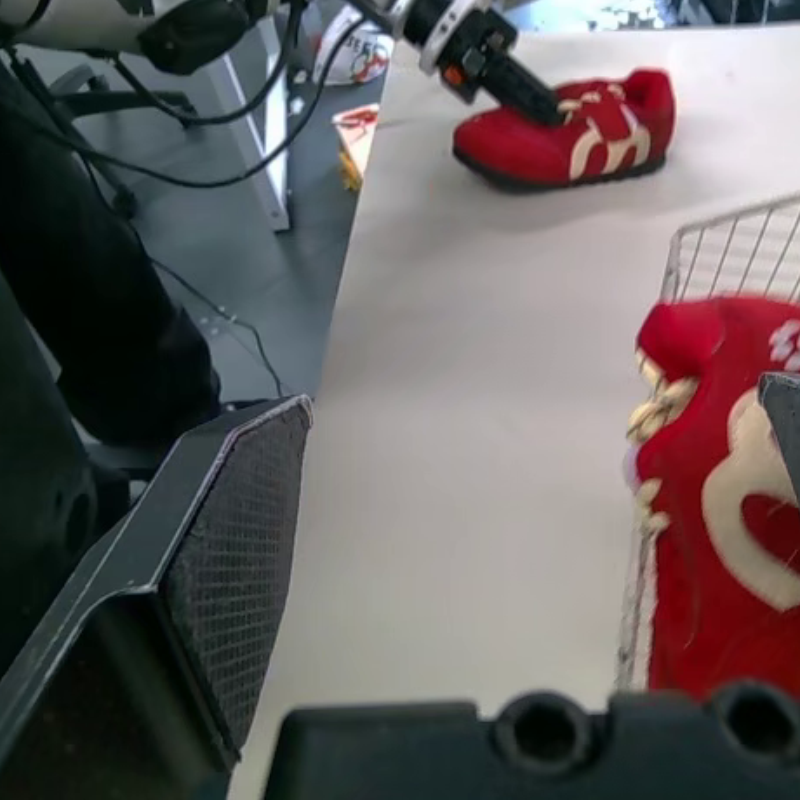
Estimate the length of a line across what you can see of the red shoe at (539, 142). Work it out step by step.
Physical size ≈ 15.6 cm
Edge pixels: (457, 159), (674, 116)
Apparent size = √((674 - 457)² + (159 - 116)²) = 221 px
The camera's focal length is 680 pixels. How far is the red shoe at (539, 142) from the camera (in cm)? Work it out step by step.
Distance = focal length · physical size / apparent size = 680 · 15.6 / 221 = 48.0 cm
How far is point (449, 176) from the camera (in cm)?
51.4
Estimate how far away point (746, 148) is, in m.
0.519
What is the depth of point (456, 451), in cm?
38.0
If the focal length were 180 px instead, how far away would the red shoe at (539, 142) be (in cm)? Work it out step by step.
Distance = focal length · physical size / apparent size = 180 · 15.6 / 221 = 12.7 cm
